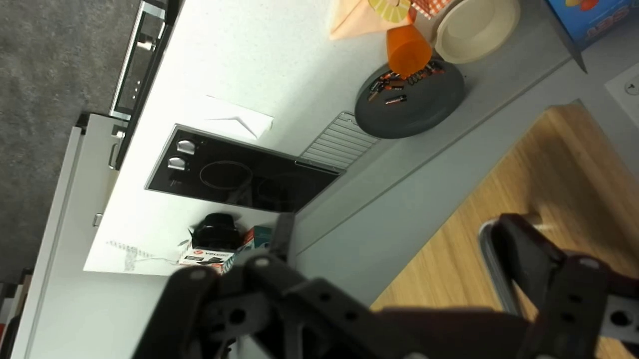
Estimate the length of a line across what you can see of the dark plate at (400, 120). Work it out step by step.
Actual span ≈ 25.8 cm
Opposite edges: (355, 105), (464, 94)
Apparent span = √((464 - 355)² + (105 - 94)²) = 110 px
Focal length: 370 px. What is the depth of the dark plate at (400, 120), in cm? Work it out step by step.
Depth = focal length × actual span / apparent span = 370 × 25.8 / 110 = 86.8 cm
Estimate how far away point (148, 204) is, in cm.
112.3
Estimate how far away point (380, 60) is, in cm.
77.0
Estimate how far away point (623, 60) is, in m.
0.633
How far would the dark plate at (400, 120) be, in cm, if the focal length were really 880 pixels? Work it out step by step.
Depth = focal length × actual span / apparent span = 880 × 25.8 / 110 = 206.4 cm
